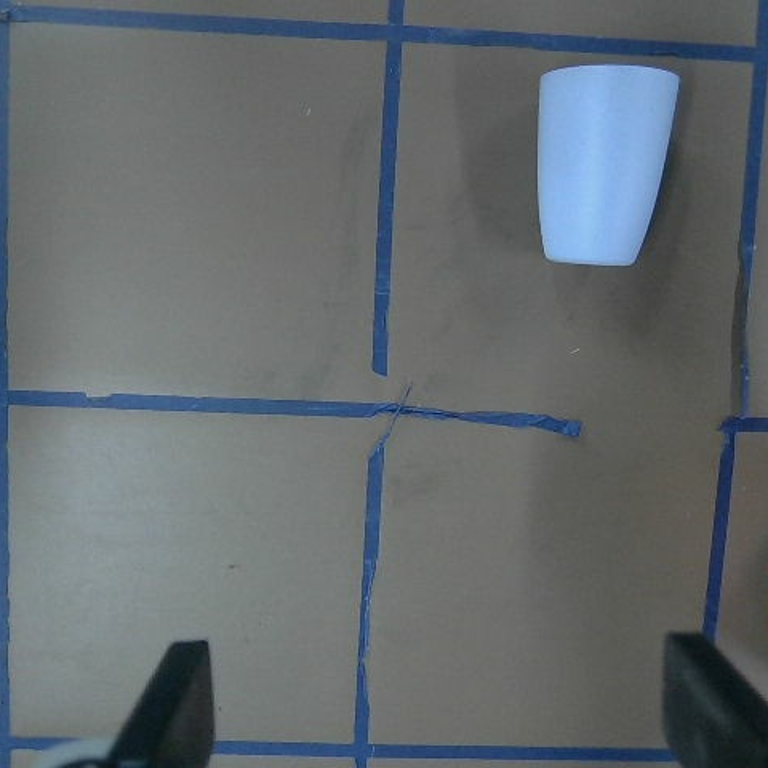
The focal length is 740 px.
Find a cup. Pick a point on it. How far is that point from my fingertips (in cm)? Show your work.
Where the fingertips would meet: at (433, 654), depth: about 16.0 cm
Cup: at (604, 112), depth: about 40.4 cm
Ahead = object depth - fingertip depth = 40.4 - 16.0 = 24.4 cm
Right of the fingertips: about 11.2 cm
Down from the fingertips: about -20.7 cm
Straight-line distance = sqrt(ahead^2 + right^2 + down^2) = sqrt(24.4^2 + 11.2^2 + (-20.7)^2) = 33.9 cm
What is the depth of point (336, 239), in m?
0.47
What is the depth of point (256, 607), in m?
0.50
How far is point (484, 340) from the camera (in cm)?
48.6
